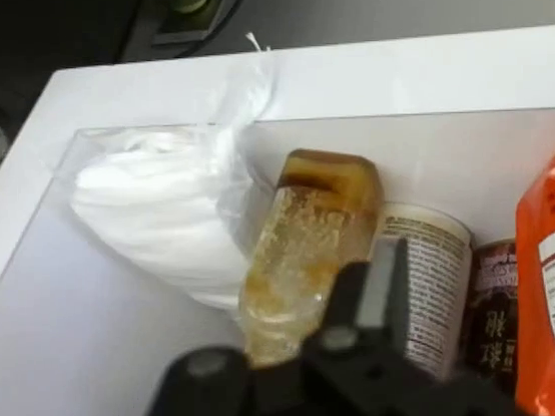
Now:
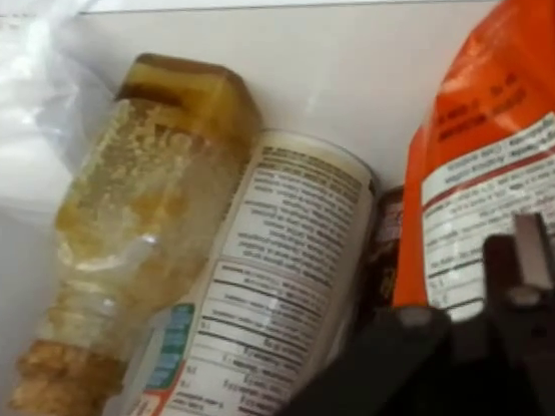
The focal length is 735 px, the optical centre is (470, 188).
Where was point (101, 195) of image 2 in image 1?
[279, 264]
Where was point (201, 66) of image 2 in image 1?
[344, 157]
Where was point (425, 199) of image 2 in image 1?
[543, 257]
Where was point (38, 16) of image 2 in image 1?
[223, 126]
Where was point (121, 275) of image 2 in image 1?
[301, 325]
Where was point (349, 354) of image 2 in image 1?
on the gripper
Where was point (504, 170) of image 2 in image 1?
out of view
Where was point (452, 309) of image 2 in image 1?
out of view
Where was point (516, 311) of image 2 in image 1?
on the gripper
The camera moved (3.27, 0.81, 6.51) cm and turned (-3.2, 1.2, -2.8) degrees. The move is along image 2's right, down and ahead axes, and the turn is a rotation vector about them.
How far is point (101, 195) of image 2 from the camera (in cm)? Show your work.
In image 1: (279, 264)
Lens distortion: small
Corrected for the turn = (279, 264) rotated by (3.2, -1.2, 2.8) degrees = (261, 213)
Shift in x = 261 - 101 = 160 px
Pixels from centre = 261 - 470 = -209 px
Depth = (focal length · move right - pixels from centre · move ahead) / shift = (735 · 3.27 - (-209) · 6.51) / 160 = (2403.45 - (-1360.59)) / 160 = 3764.04 / 160 = 23.5 cm
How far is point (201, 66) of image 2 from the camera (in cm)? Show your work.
In image 1: (344, 157)
Lens distortion: small
Corrected for the turn = (344, 157) rotated by (3.2, -1.2, 2.8) degrees = (330, 109)
Shift in x = 330 - 201 = 129 px
Pixels from centre = 330 - 470 = -140 px
Depth = (focal length · move right - pixels from centre · move ahead) / shift = (735 · 3.27 - (-140) · 6.51) / 129 = (2403.45 - (-911.4)) / 129 = 3314.85 / 129 = 25.7 cm
